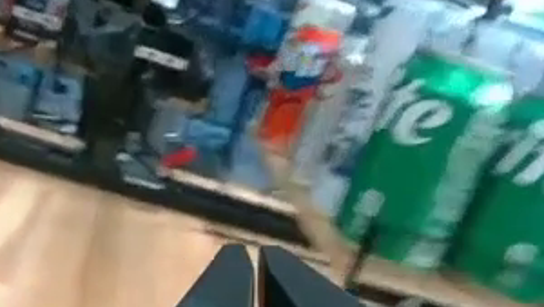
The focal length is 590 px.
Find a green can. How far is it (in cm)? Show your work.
Location: (428, 146)
Edges: (381, 254), (467, 60)
Apparent size = √((467 − 381)² + (254 − 60)²) = 212 px
Real size ≈ 11.0 cm
Distance from the camera = focal length × real size / apparent size = 590 × 11.0 / 212 = 30.6 cm
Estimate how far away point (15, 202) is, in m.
0.59
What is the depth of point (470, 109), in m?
0.30
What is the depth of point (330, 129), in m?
0.40
